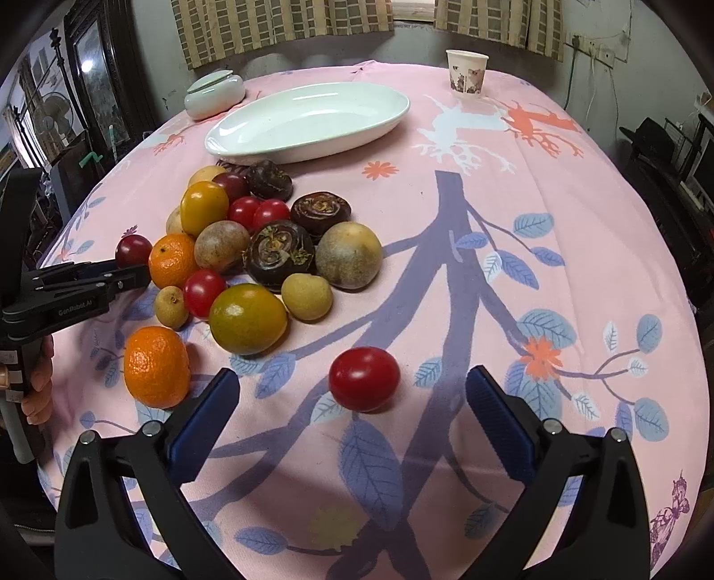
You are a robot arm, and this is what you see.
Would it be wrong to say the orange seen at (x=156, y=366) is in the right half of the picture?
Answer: Yes.
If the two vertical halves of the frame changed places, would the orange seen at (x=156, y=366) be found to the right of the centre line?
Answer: Yes.
